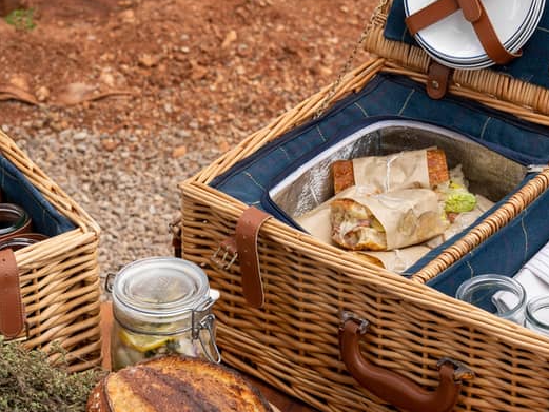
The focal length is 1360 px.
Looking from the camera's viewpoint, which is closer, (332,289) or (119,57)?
(332,289)

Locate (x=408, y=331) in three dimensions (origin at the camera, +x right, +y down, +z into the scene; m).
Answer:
(0.22, 0.21, 2.32)

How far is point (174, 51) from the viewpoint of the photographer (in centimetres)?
446

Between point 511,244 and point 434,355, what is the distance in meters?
0.39

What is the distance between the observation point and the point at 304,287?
7.95 feet

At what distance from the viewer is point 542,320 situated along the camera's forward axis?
228 centimetres

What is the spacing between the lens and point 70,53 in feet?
14.6

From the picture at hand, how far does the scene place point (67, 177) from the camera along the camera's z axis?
159 inches

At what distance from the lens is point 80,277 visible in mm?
2389

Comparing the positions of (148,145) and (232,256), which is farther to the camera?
(148,145)

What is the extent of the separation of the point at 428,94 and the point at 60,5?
2.11m

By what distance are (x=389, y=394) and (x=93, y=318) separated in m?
0.54

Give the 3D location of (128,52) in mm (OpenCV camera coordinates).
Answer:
(-484, -510, 4463)

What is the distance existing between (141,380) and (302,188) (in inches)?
32.2

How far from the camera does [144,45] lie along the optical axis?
14.7 feet

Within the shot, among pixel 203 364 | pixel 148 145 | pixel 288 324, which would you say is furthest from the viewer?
pixel 148 145

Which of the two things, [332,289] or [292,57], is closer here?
[332,289]

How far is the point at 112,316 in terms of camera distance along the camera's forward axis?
2.62m

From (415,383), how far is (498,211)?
40 centimetres

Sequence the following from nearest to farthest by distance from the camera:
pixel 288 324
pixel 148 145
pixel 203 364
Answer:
pixel 203 364 < pixel 288 324 < pixel 148 145

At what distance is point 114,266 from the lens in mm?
3645

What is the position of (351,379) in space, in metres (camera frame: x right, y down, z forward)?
(0.13, 0.31, 2.45)

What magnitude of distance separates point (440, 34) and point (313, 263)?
75cm
